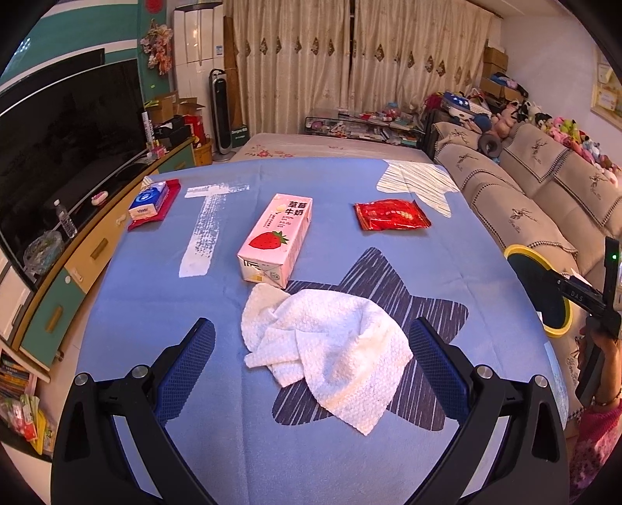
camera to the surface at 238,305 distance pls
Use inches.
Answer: Roughly 9 in.
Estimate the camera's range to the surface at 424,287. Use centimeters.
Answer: Maybe 25 cm.
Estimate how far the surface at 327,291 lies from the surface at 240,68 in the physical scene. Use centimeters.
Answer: It comes to 293 cm.
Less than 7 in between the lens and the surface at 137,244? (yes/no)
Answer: no
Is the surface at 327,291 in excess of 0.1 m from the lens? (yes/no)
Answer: yes
